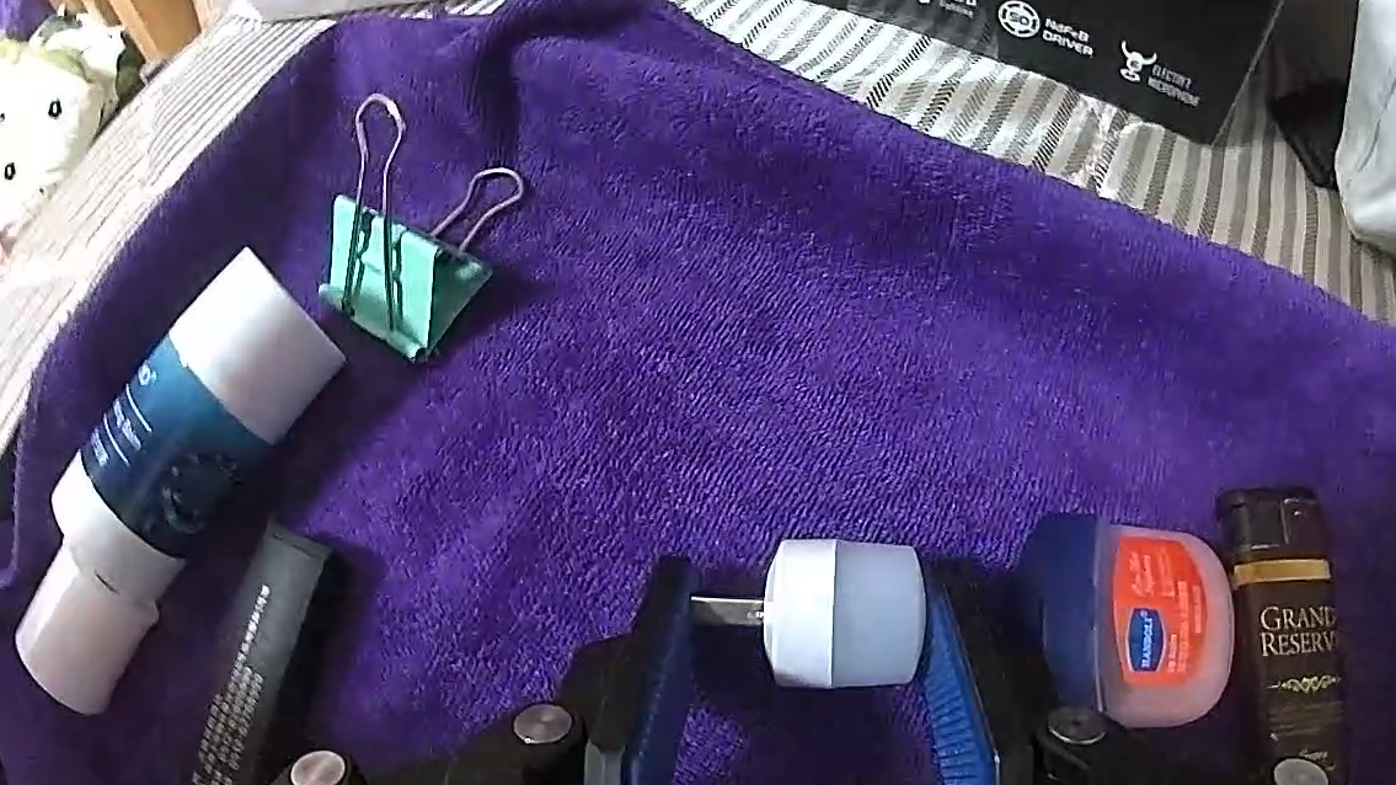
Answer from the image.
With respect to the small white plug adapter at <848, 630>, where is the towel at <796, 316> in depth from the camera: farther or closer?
Farther

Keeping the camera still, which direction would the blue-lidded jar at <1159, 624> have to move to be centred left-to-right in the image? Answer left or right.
Left

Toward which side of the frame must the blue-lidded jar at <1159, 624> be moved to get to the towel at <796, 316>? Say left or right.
Left

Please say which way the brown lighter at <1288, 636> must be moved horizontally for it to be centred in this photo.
Left

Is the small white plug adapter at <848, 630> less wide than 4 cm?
Yes

